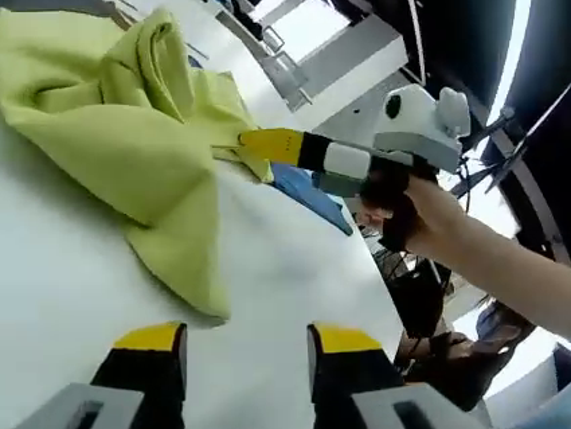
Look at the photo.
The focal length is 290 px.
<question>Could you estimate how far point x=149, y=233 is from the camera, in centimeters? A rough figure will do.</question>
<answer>12cm</answer>
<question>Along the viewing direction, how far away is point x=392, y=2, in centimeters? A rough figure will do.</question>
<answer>299cm</answer>
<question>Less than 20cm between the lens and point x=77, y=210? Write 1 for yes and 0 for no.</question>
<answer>1</answer>
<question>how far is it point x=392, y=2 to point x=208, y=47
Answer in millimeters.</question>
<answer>4073mm</answer>
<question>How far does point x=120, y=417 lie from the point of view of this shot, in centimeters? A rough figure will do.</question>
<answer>5cm</answer>
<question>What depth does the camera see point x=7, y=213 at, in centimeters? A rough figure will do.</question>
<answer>6cm</answer>
